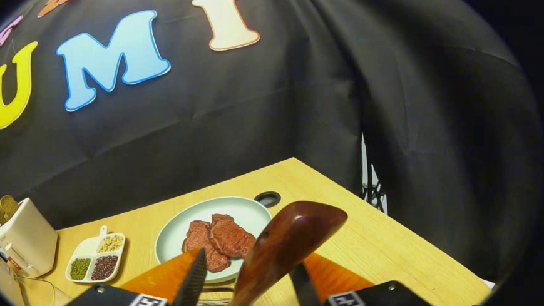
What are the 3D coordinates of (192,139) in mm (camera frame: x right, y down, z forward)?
(-226, -47, 548)

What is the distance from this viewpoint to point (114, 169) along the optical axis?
460 millimetres

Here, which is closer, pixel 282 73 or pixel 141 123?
pixel 141 123

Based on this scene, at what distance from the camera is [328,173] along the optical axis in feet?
2.272

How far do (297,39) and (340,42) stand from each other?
0.475 ft

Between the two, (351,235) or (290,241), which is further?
(351,235)

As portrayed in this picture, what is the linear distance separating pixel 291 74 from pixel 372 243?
57.0 centimetres

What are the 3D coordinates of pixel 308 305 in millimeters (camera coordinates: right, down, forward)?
(23, 88, 75)

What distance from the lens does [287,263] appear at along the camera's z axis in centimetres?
8.1

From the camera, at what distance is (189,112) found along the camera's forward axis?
20.90 inches

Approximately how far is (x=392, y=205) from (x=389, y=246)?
1.613 feet

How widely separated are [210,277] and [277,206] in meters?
0.199

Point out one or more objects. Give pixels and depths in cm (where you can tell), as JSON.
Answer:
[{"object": "plate", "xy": [175, 235], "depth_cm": 30.0}, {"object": "spoon", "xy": [268, 261], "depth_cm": 8.1}, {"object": "desk", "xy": [405, 248], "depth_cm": 21.5}, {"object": "toaster", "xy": [24, 237]}]

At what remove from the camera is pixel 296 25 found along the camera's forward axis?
0.576 m

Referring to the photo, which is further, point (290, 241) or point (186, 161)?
point (186, 161)

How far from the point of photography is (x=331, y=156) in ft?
2.211

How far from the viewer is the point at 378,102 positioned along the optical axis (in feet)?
1.801

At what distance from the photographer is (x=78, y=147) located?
1.283ft
